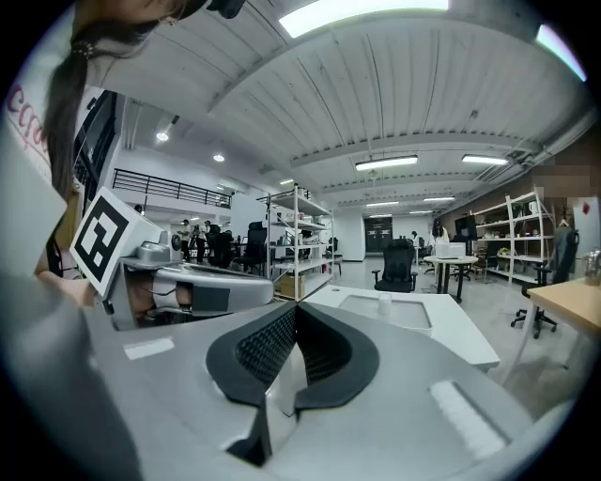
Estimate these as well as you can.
I'm trying to tell which is farther from the camera, the surface at [260, 203] or the spot seen at [398, 315].
the surface at [260, 203]
Is the spot seen at [382, 302] less than 0.8 metres away from where the picture was taken? (Y/N)
Y
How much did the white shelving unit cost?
The photo doesn't show a price, so I can't tell what the shelving unit cost.
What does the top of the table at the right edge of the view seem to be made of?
It seems to be made of wood or a wood-look board.
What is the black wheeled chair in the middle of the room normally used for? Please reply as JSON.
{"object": "black wheeled chair", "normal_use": "sitting at a desk or table"}
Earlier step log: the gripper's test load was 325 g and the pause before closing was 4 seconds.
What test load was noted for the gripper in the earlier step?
The noted test load was 325 g.
Tell me how far it is between the surface at [255, 206] and the spot seen at [382, 302].
6.77 metres
